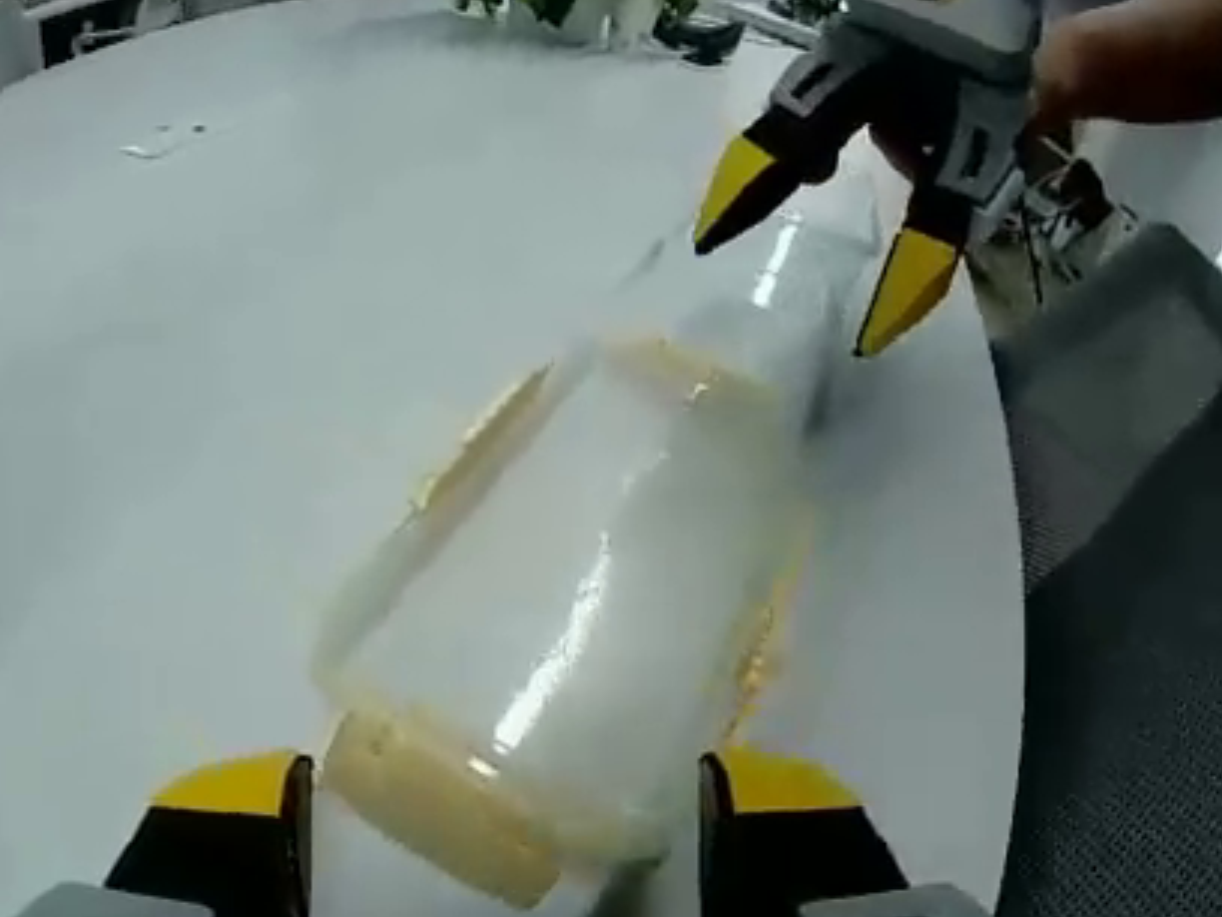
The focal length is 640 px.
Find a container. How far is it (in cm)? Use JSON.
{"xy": [534, 660], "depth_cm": 16.7}
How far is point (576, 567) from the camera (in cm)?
18.9
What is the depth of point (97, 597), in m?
0.15
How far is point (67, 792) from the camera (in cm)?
11.4
